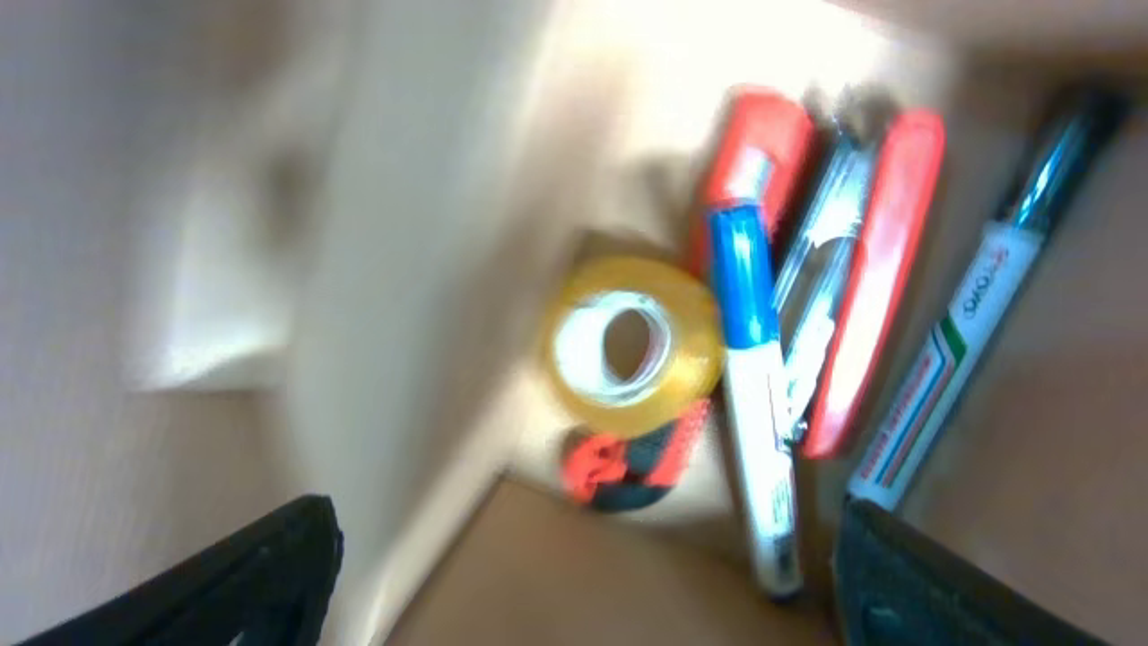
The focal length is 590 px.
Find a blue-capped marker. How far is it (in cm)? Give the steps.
Pixel: (756, 379)
Opposite edges: (726, 405), (787, 398)
Apparent size = √((787 - 726)² + (405 - 398)²) = 61 px
Real size ≈ 1.9 cm
Depth = focal length × real size / apparent size = 590 × 1.9 / 61 = 18.4 cm
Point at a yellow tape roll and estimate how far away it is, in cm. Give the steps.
Pixel: (619, 286)
Opposite edges: (546, 349), (723, 349)
Apparent size = 723 - 546 = 177 px
Real size ≈ 5.6 cm
Depth = focal length × real size / apparent size = 590 × 5.6 / 177 = 18.7 cm
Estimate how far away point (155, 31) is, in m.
0.208
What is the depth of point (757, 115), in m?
0.175
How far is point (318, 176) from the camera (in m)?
0.211
